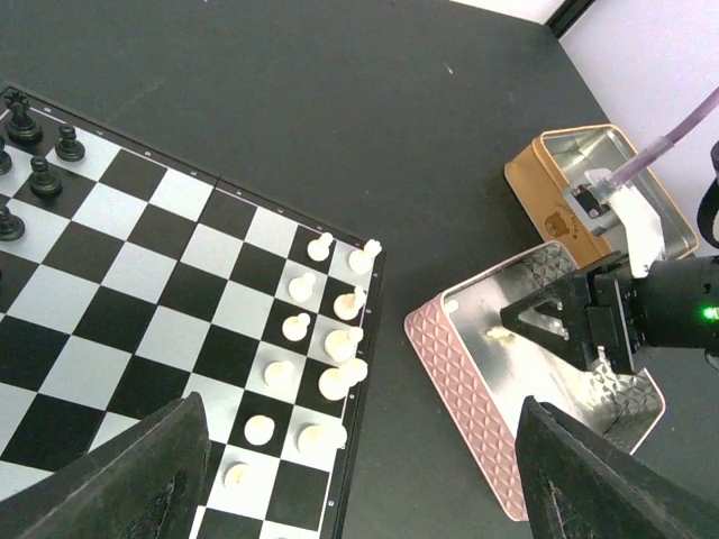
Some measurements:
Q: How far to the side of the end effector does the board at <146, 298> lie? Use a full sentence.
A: The left-right offset of the board at <146, 298> with respect to the end effector is 5.0in to the left.
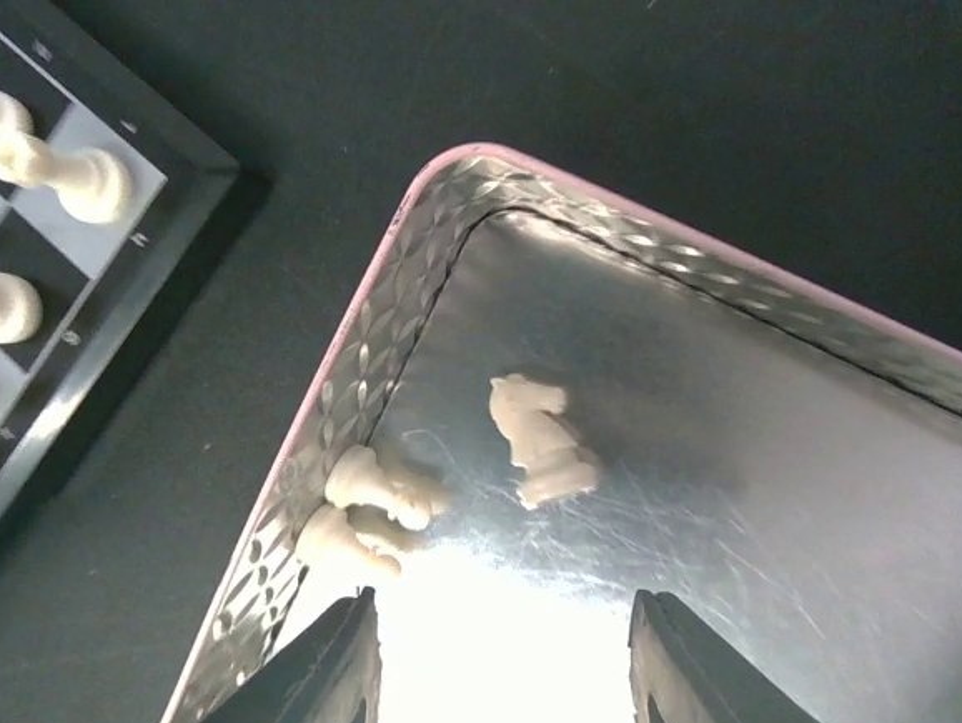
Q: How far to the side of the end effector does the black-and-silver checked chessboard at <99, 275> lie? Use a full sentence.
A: The left-right offset of the black-and-silver checked chessboard at <99, 275> with respect to the end effector is 4.0in to the left.
